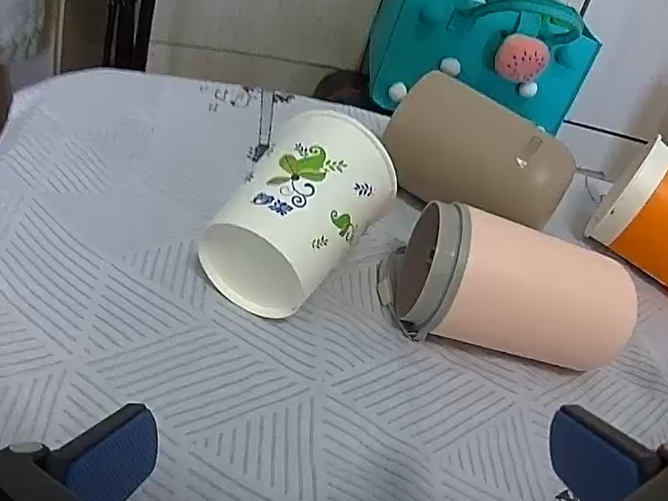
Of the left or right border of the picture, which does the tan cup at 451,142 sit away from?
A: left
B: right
A
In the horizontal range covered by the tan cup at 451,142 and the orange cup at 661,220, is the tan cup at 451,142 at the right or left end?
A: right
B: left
B
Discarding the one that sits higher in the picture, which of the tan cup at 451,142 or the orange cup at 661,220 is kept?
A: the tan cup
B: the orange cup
B
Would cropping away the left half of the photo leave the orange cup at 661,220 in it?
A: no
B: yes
B
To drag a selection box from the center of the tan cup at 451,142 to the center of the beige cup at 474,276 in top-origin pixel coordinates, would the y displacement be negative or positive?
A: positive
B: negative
A
